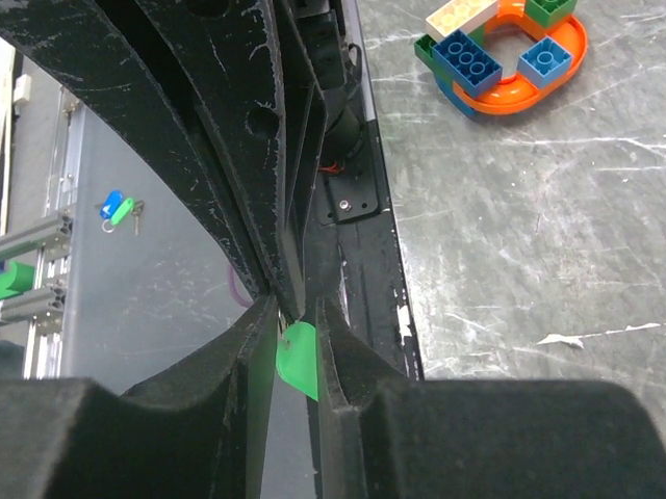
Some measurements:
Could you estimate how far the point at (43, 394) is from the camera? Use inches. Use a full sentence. The camera sees the point at (43, 394) at a depth of 1.3 in.
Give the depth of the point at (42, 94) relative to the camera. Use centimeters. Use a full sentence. The point at (42, 94) is at a depth of 239.6 cm.
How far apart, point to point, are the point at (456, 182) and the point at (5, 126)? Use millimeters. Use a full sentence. As the crow flies, the point at (456, 182) to the point at (5, 126) is 2798 mm.
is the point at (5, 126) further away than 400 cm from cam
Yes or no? No.
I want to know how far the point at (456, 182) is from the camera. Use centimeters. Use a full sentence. The point at (456, 182) has a depth from the camera of 46.3 cm.
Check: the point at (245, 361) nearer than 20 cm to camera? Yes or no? Yes.
